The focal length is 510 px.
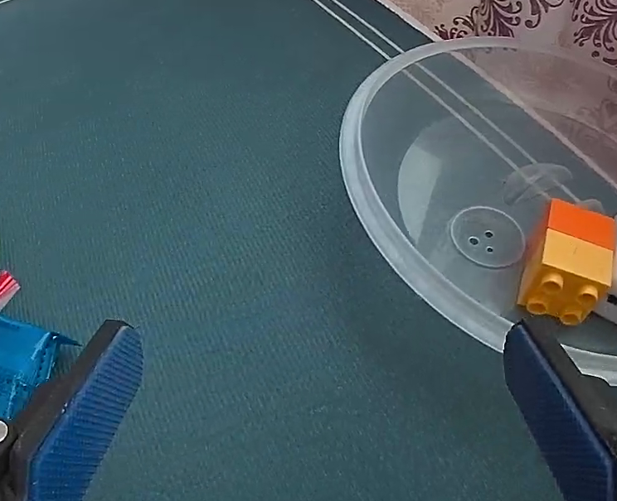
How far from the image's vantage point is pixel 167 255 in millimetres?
220

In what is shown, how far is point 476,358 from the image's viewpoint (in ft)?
0.63

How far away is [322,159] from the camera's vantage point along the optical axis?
260 mm

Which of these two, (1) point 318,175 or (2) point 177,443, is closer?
(2) point 177,443

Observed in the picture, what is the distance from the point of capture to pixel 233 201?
0.787 feet

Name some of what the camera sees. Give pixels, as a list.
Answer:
- clear plastic bowl (371, 132)

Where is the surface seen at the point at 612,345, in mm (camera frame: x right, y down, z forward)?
(130, 45, 192)

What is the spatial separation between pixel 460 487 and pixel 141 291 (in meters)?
0.15

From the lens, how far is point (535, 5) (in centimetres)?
26.4

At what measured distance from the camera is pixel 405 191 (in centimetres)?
24.4

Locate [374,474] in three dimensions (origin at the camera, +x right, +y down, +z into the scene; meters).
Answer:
(0.022, 0.078, 0.165)

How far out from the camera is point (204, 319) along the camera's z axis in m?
0.20

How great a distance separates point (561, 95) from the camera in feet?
0.95

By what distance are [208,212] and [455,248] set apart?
4.50 inches

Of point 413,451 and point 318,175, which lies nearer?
point 413,451

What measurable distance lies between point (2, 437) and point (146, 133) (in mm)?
224

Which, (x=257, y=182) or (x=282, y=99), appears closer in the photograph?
(x=257, y=182)

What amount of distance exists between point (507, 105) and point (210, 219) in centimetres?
19.5
